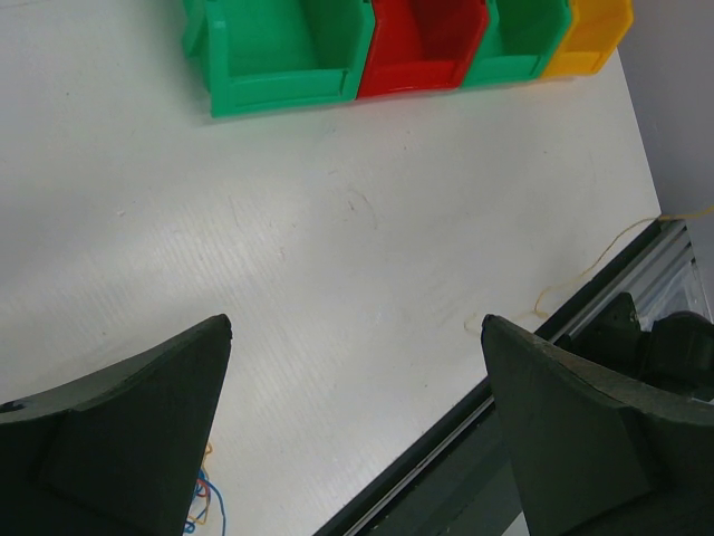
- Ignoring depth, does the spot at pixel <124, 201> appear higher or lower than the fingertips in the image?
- In the image, the spot at pixel <124, 201> appears higher than the fingertips.
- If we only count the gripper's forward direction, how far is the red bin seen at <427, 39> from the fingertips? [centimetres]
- 35.6 cm in the pointing direction.
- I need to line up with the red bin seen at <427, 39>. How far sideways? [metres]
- Estimate: 0.066 m right.
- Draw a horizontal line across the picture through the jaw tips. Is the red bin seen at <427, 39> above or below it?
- In the picture, the red bin seen at <427, 39> is above the jaw tips.
